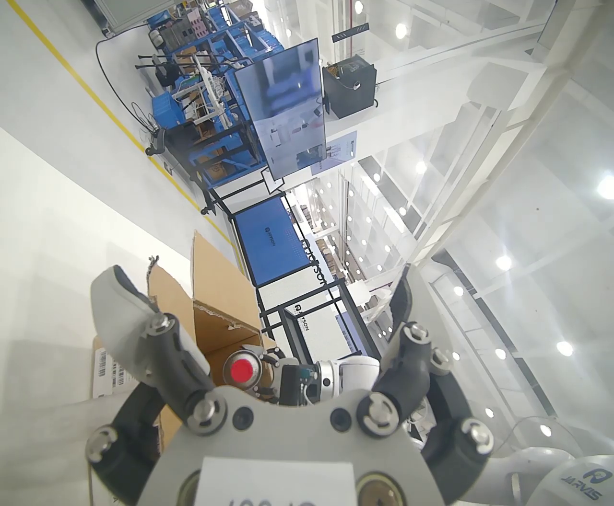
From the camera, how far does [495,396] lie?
780.1 centimetres

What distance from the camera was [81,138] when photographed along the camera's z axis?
4.468 ft

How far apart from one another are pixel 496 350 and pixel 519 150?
668.3 cm

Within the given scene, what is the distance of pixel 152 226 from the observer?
1.785m

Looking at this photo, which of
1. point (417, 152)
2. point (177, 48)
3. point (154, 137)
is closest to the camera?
point (154, 137)

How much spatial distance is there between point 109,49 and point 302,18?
6100 mm

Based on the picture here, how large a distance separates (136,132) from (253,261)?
229.2 centimetres

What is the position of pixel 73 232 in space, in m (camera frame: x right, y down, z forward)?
(-0.351, -0.039, 0.347)

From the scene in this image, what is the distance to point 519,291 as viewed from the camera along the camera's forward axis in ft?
22.826

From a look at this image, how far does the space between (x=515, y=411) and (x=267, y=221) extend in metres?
10.769

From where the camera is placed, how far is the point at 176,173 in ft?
8.766

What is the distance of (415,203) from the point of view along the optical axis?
7.753m

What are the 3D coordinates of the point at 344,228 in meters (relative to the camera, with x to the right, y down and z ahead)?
(1.720, -0.965, 7.816)

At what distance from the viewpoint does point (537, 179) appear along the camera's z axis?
5.409m

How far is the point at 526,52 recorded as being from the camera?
335.2cm

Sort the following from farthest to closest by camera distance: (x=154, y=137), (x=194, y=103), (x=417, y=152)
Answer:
(x=417, y=152), (x=194, y=103), (x=154, y=137)

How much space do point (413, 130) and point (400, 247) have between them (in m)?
4.611

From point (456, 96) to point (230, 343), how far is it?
538.9 cm

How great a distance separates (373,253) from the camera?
8169 millimetres

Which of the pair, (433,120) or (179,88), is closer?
(179,88)

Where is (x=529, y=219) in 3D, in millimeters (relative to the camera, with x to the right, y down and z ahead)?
(6582, -1060, 5988)

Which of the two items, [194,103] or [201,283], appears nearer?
[201,283]
